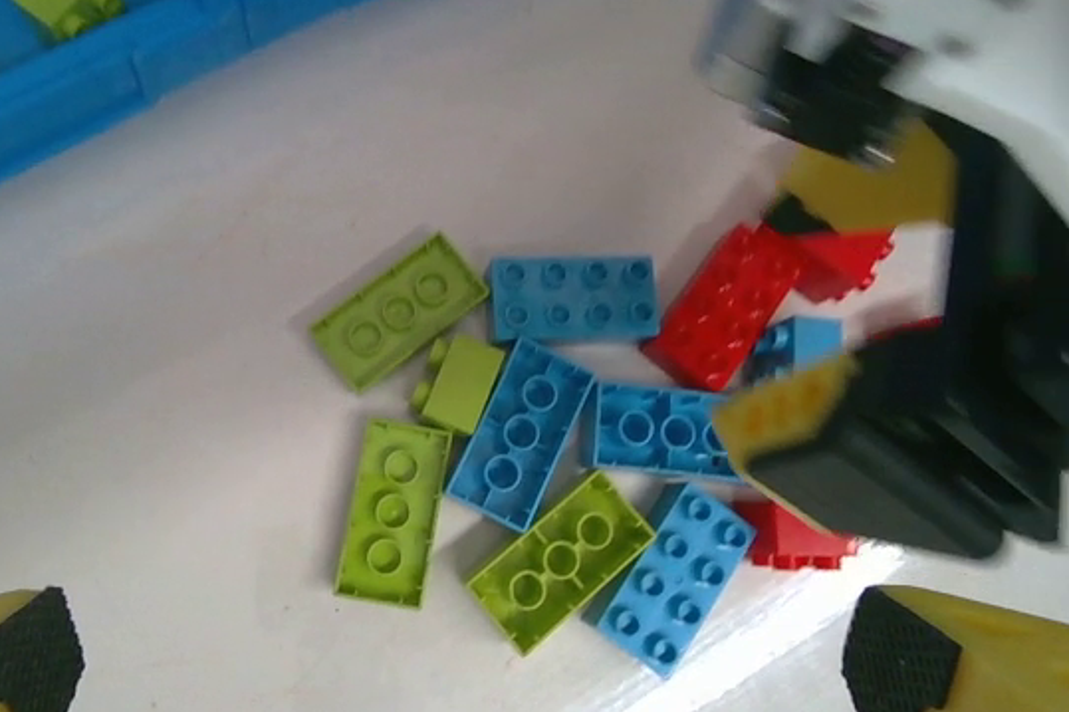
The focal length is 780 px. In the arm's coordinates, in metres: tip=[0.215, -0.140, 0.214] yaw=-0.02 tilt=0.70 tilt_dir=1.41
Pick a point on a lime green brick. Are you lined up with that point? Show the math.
Lime green brick: pixel (405, 457)
Spot straight below the gripper: (394, 564)
Offset right in the picture ≈ 0.003 m
Offset up in the picture ≈ 0.037 m
Picture right, in the arm's axes = (cos(yaw), sin(yaw)) = (cos(-0.02), sin(-0.02)) = (1.000, -0.020)
Picture up, in the arm's axes = (-sin(yaw), cos(yaw)) = (0.020, 1.000)
Move = offset right * picture right + offset up * picture up = 0.003 * (1.000, -0.020) + 0.037 * (0.020, 1.000) = (0.004, 0.037) m
Target = tip + move = (0.215, -0.140) + (0.004, 0.037) = (0.219, -0.103) m
Distance to move = sqrt(0.004^2 + 0.037^2) = 0.037 m
Lined up (within 0.02 m)? 0.037 >= 0.02, so no
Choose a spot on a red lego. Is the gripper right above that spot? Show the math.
Red lego: pixel (716, 320)
Spot straight below the gripper: (394, 564)
Offset right in the picture ≈ 0.122 m
Offset up in the picture ≈ 0.088 m
Picture right, in the arm's axes = (cos(yaw), sin(yaw)) = (cos(-0.02), sin(-0.02)) = (1.000, -0.020)
Picture up, in the arm's axes = (-sin(yaw), cos(yaw)) = (0.020, 1.000)
Move = offset right * picture right + offset up * picture up = 0.122 * (1.000, -0.020) + 0.088 * (0.020, 1.000) = (0.124, 0.086) m
Target = tip + move = (0.215, -0.140) + (0.124, 0.086) = (0.339, -0.054) m
Distance to move = sqrt(0.124^2 + 0.086^2) = 0.151 m
Lined up (within 0.02 m)? 0.151 >= 0.02, so no
